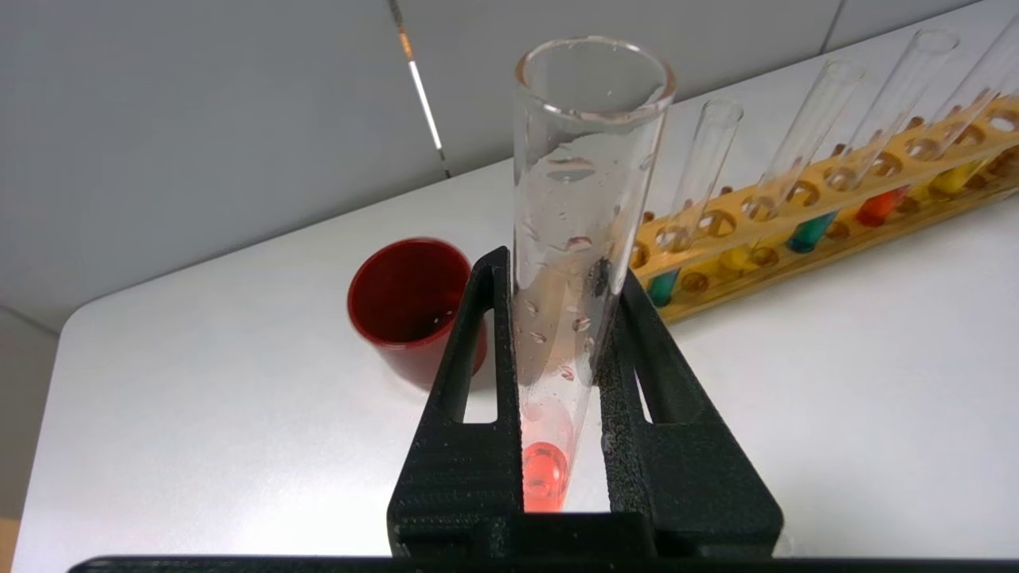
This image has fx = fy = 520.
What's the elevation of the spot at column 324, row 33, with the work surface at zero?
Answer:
0.161 m.
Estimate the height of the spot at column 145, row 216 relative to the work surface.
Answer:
0.066 m.
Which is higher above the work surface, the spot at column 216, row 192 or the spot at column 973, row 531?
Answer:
The spot at column 216, row 192.
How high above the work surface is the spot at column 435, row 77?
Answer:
0.101 m.
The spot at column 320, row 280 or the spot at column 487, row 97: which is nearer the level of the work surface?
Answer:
The spot at column 320, row 280.
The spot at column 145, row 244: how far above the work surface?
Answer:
0.038 m.
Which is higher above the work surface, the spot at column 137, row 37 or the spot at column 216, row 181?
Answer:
The spot at column 137, row 37.
